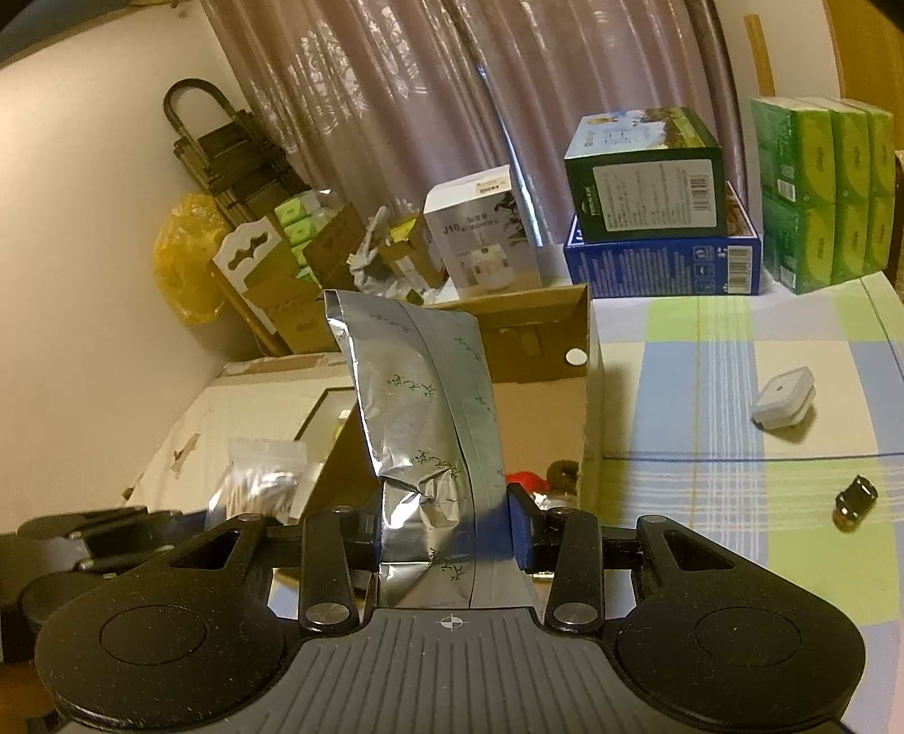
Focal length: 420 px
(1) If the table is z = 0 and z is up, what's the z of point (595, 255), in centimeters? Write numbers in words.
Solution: Seven centimetres
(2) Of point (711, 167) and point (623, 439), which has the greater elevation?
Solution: Point (711, 167)
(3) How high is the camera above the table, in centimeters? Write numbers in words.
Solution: Thirty-seven centimetres
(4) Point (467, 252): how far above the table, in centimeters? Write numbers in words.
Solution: Ten centimetres
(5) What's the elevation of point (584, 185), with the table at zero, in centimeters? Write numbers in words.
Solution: Eighteen centimetres
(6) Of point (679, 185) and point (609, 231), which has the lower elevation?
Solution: Point (609, 231)
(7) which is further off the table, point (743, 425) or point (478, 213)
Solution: Point (478, 213)
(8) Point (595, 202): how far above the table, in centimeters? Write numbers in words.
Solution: Fifteen centimetres
